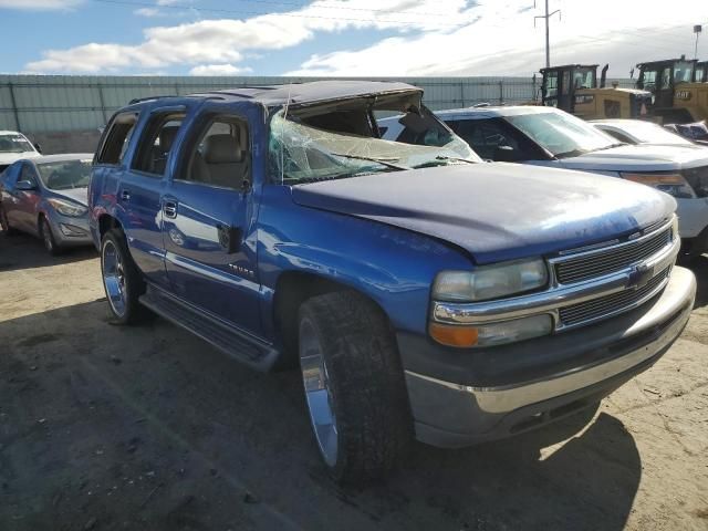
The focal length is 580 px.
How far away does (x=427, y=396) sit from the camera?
2.26m

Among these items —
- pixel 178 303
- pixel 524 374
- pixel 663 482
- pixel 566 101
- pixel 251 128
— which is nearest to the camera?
pixel 524 374

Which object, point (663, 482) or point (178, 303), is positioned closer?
point (663, 482)

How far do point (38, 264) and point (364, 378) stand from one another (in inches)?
297

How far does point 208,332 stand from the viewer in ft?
12.0

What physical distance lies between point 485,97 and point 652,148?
35488 millimetres

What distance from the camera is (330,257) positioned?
2600mm

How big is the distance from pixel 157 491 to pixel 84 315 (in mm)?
3480

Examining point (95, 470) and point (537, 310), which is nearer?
point (537, 310)

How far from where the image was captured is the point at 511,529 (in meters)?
2.39

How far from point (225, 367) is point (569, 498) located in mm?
2529

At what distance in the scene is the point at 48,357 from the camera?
184 inches

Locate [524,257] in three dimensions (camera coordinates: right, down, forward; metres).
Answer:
(0.66, -0.03, 2.24)

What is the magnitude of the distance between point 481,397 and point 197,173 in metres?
2.51

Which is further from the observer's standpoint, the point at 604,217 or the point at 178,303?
the point at 178,303

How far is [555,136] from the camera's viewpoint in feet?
22.1

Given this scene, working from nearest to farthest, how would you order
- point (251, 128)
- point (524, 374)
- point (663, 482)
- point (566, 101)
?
1. point (524, 374)
2. point (663, 482)
3. point (251, 128)
4. point (566, 101)

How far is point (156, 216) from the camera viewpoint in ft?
13.7

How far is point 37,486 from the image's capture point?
291 centimetres

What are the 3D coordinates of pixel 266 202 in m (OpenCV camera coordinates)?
(-0.46, -0.33, 3.06)

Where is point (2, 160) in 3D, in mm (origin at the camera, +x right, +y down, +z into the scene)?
(-9327, -2776, 15438)

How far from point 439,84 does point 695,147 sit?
33.5 meters

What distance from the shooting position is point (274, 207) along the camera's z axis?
118 inches
